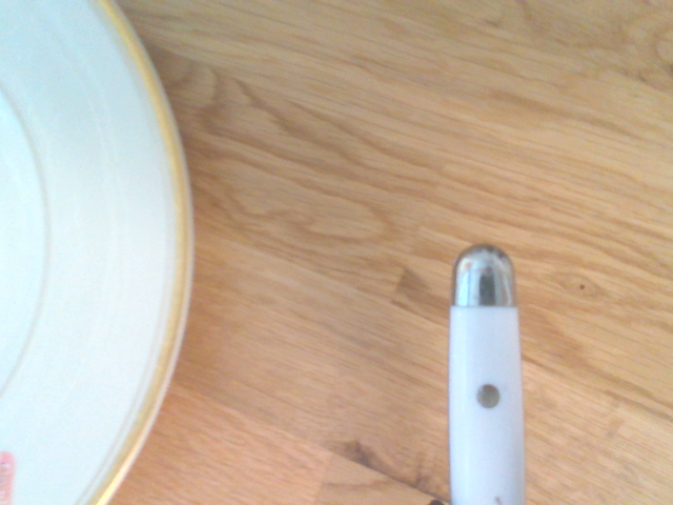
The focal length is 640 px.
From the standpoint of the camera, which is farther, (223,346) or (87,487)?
(223,346)

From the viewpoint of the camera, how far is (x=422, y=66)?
21.5 centimetres

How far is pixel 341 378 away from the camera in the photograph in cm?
20.4

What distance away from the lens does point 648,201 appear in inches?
8.19

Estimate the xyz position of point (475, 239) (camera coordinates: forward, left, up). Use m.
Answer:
(0.208, -0.045, 0.002)

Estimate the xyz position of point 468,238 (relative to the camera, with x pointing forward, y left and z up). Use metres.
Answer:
(0.208, -0.043, 0.003)

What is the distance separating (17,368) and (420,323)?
123 mm

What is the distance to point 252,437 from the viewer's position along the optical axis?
0.665 feet

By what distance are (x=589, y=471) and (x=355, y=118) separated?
0.442ft

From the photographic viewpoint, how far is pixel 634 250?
8.14 inches

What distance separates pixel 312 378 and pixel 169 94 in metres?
0.106

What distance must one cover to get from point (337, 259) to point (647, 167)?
0.105 meters

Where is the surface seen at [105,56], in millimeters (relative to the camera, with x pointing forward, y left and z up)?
(192, 69, 57)

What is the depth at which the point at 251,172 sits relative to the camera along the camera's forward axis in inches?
8.37

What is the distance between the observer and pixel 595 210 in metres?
0.208

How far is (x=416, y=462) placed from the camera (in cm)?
20.1

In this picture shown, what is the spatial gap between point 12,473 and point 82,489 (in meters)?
0.023

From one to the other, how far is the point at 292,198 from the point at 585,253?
0.096m

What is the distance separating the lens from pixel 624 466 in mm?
200
